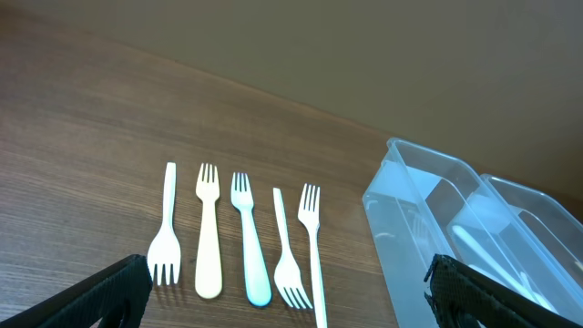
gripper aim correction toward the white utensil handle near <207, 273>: 2.9 inches to the left, 4.9 inches down
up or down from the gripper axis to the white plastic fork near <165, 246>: down
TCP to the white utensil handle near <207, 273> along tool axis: 4.6 inches
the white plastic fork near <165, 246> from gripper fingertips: 7.9 inches
